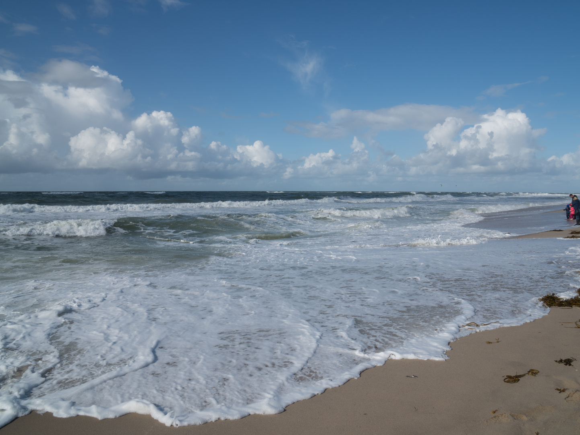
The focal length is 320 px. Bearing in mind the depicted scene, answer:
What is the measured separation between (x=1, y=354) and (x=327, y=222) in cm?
1535

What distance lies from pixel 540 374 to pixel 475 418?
88cm

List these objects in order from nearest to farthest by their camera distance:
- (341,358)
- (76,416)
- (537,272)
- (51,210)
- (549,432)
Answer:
(549,432)
(76,416)
(341,358)
(537,272)
(51,210)

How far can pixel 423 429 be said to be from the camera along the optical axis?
2029 millimetres

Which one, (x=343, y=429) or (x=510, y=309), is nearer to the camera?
(x=343, y=429)

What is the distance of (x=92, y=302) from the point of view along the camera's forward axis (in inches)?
183

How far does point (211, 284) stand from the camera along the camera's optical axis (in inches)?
221

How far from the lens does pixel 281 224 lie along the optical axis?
16002 millimetres

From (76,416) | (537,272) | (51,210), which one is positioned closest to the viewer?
(76,416)

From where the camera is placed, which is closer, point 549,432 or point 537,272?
point 549,432

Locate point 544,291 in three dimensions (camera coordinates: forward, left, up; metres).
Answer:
(4.72, -3.81, -1.10)

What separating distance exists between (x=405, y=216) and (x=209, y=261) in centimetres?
1620

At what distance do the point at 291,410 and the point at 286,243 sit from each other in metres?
8.15

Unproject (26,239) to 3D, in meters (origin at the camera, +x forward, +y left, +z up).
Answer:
(10.91, 8.71, -0.73)

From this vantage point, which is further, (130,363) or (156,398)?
(130,363)

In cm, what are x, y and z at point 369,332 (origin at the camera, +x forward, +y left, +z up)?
(346, -87, -125)

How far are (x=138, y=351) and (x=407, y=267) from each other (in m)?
5.13

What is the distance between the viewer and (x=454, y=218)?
19102 millimetres

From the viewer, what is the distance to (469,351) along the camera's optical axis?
298 centimetres

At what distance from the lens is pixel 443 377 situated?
2.56 meters

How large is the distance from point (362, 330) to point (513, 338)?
1.50m

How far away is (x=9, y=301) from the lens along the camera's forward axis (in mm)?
4708

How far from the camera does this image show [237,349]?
3183mm
